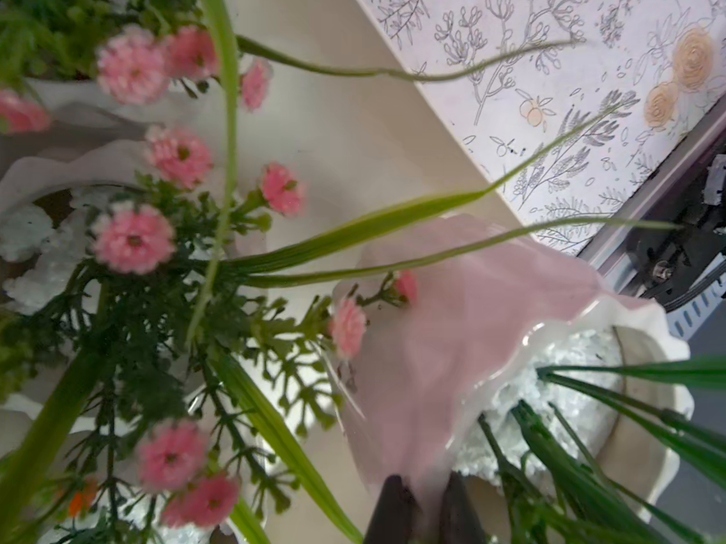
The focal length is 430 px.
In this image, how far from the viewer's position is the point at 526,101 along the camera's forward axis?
0.242m

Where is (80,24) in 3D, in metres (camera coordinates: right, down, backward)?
(-0.051, -0.043, -0.086)

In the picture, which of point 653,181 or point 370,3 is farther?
point 653,181

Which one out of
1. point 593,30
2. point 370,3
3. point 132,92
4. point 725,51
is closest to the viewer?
point 132,92

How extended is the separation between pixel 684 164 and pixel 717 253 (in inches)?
3.01

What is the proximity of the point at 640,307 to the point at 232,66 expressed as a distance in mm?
107

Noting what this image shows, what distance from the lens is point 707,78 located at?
10.62 inches

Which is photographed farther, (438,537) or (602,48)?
(602,48)

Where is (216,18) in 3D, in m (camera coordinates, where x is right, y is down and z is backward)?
(-0.027, -0.046, -0.085)

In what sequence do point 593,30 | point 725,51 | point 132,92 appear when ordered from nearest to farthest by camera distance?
point 132,92 → point 593,30 → point 725,51

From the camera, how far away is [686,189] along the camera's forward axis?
275 mm

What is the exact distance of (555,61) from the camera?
9.47 inches

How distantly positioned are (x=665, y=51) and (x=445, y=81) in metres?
0.167

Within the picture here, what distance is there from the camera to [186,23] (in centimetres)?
8.5

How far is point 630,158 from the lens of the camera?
0.270m

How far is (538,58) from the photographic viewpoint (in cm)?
23.7

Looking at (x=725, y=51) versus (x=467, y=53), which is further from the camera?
(x=725, y=51)

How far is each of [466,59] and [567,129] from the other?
0.268 ft

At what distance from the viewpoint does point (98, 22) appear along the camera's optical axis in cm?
8.6

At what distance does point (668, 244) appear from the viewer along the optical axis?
280 millimetres

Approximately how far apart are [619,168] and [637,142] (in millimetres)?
22

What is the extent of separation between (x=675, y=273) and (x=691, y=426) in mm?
241

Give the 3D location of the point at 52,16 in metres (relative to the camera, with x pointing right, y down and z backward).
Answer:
(-0.056, -0.044, -0.086)
